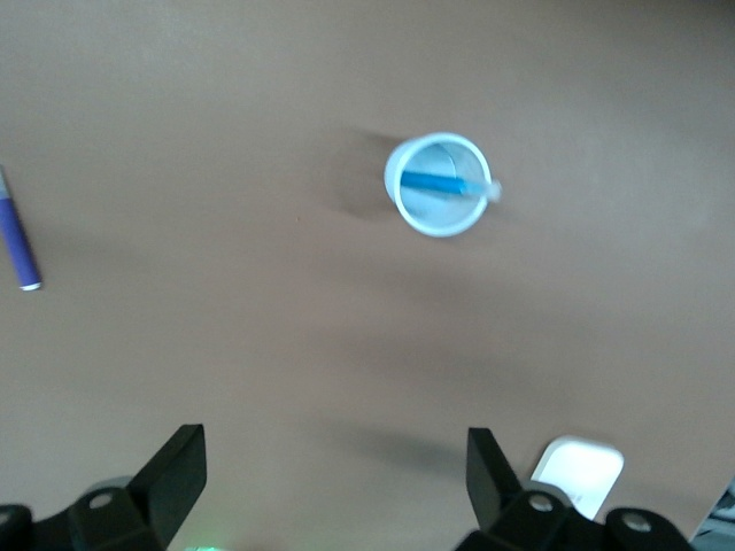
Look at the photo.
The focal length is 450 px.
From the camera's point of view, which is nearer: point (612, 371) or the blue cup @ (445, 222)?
blue cup @ (445, 222)
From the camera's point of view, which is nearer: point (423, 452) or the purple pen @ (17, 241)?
purple pen @ (17, 241)
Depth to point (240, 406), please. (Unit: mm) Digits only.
547
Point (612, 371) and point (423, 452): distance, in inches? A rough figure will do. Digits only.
11
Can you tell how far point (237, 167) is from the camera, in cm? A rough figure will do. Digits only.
46
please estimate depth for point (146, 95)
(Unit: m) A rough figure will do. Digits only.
0.43
